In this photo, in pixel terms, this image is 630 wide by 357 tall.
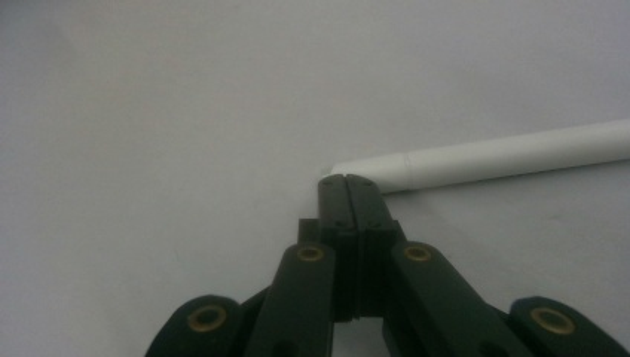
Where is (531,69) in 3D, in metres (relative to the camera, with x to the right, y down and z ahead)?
(0.086, -0.043, 0.126)

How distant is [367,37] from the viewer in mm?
148

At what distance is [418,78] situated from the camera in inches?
5.29

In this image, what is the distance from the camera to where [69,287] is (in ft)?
0.41

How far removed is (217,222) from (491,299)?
0.10 m

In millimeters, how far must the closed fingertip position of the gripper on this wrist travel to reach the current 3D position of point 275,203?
27

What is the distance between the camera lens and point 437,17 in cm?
14.5

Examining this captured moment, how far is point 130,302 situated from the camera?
0.12 meters

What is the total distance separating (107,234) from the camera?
0.433 feet

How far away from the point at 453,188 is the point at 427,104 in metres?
0.04

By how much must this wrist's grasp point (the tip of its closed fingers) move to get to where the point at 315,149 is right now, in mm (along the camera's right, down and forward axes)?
(-8, -18, 18)

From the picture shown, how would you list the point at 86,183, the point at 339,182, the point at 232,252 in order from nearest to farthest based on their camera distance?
the point at 339,182 → the point at 232,252 → the point at 86,183

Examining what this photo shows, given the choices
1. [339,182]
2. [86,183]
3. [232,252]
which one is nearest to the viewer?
[339,182]

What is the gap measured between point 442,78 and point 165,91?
0.13 meters

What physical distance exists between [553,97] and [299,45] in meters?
0.11

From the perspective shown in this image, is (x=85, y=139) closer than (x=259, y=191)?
No

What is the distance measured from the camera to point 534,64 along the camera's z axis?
0.417 feet

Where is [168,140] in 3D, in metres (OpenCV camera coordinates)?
(-0.066, -0.017, 0.146)

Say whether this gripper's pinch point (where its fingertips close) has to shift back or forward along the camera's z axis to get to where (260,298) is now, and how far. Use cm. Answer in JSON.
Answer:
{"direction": "back", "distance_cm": 4.7}

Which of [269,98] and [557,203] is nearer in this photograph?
[557,203]

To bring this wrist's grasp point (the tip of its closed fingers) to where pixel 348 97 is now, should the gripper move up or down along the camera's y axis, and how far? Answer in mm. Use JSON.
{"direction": "up", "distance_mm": 41}

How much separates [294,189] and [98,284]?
0.08 m

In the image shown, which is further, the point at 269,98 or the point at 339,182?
the point at 269,98

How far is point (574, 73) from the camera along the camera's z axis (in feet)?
0.40

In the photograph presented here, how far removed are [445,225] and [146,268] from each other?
0.11 m

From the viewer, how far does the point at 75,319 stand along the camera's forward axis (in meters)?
0.12

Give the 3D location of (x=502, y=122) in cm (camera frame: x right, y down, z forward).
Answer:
(7.0, -2.1, 12.0)
